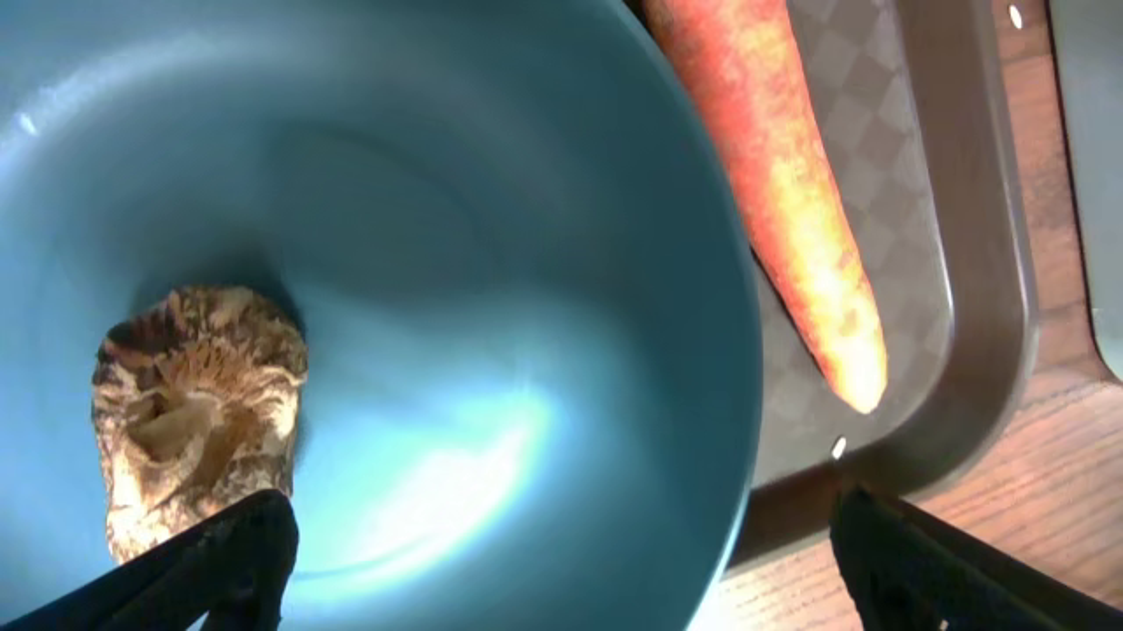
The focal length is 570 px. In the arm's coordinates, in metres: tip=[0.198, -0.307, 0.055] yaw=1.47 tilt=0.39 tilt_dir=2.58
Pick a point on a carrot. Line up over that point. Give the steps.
Carrot: pixel (727, 41)
Going straight down, the gripper lands at: (523, 419)
Offset right in the picture ≈ 0.042 m
Offset up in the picture ≈ 0.091 m
Picture right, in the arm's axes = (cos(yaw), sin(yaw)) = (cos(1.47), sin(1.47)) = (0.101, 0.995)
Picture up, in the arm's axes = (-sin(yaw), cos(yaw)) = (-0.995, 0.101)
Move = offset right * picture right + offset up * picture up = 0.042 * (0.101, 0.995) + 0.091 * (-0.995, 0.101) = (-0.086, 0.051) m
Goal = tip + move = (0.198, -0.307) + (-0.086, 0.051) = (0.112, -0.256) m
Length of the move = sqrt((-0.086)^2 + 0.051^2) = 0.100 m
Lined up before the move (within 0.02 m)? 0.100 >= 0.02, so no
